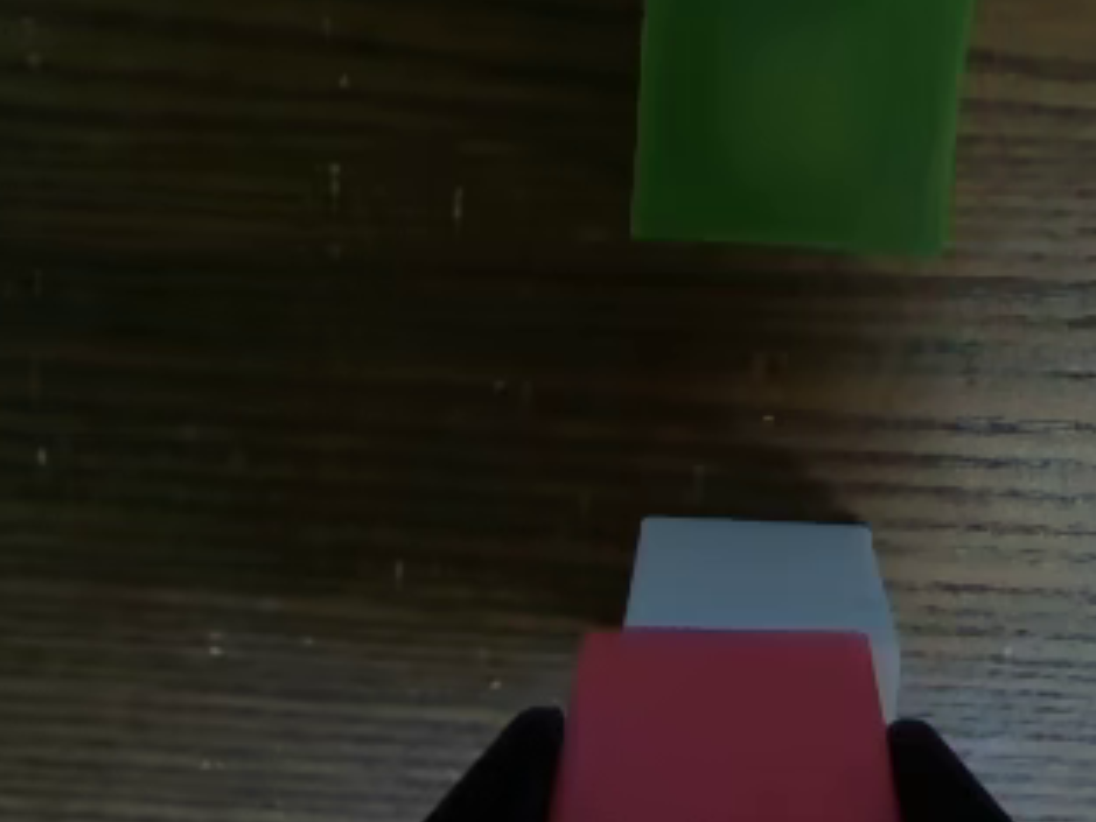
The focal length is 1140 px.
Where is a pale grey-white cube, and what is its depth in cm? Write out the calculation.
Position in the image: (761, 578)
Edges: (630, 581), (893, 625)
Apparent size = √((893 − 630)² + (625 − 581)²) = 267 px
Physical size ≈ 2.7 cm
Depth = focal length × physical size / apparent size = 1140 × 2.7 / 267 = 11.5 cm
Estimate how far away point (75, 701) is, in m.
0.137
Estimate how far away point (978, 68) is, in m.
0.115
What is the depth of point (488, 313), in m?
0.123
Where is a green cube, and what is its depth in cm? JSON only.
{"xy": [803, 78], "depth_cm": 9.0}
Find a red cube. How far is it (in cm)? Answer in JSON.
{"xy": [730, 746], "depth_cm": 8.6}
